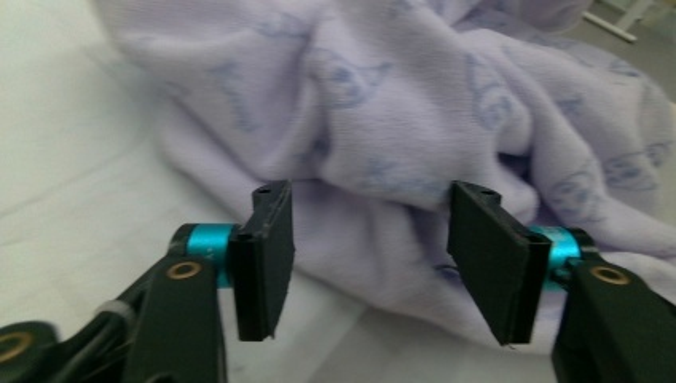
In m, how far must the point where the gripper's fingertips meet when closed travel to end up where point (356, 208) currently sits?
0.007

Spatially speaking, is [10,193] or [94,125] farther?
[94,125]

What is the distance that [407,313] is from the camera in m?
0.112

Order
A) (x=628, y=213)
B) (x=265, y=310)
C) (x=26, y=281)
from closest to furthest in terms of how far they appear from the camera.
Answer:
(x=265, y=310) < (x=26, y=281) < (x=628, y=213)

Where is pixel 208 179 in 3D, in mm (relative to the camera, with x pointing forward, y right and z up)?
(129, -49, 4)

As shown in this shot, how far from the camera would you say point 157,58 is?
0.384 ft

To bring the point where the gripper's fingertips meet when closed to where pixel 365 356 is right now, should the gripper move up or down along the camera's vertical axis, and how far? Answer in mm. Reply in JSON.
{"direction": "down", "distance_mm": 48}

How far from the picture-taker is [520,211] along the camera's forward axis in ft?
0.388

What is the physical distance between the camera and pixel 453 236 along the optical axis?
99 mm

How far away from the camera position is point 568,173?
0.385ft

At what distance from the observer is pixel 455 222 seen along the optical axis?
98 millimetres

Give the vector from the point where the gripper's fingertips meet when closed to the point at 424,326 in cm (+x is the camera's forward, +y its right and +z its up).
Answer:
(1.1, 2.2, -4.1)

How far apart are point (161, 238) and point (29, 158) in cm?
6.1

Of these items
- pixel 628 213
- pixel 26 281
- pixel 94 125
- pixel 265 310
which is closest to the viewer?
pixel 265 310

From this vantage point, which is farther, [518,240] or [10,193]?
[10,193]

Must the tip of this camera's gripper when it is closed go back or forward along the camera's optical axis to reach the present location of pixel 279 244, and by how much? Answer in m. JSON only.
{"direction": "back", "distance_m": 0.032}

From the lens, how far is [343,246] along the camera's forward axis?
11.2cm

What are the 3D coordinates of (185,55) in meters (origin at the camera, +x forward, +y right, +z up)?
(0.114, -0.051, 0.045)

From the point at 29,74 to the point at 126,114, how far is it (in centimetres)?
4.7

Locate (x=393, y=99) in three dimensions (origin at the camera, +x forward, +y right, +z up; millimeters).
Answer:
(102, 16, 27)

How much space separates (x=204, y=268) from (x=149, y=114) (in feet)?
0.385

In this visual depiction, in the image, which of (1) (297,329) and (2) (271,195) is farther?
(1) (297,329)

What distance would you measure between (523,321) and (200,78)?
0.381ft

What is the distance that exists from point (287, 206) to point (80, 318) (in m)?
0.073

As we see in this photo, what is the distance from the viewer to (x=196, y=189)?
139 mm

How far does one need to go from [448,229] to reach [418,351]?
0.049m

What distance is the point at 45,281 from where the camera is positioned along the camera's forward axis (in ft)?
0.347
